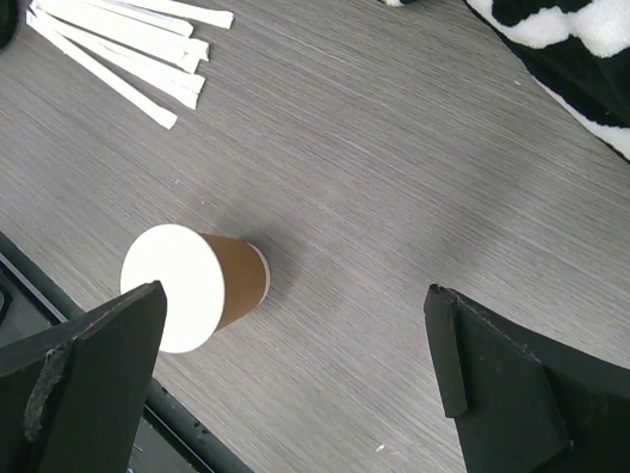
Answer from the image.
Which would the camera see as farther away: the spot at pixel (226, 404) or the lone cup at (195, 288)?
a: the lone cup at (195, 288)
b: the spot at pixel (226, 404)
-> b
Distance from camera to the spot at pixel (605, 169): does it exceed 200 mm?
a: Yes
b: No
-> a
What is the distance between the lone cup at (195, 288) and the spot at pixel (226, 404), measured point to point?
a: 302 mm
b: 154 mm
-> b
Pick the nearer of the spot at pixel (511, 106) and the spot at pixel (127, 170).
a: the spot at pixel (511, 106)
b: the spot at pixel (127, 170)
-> a
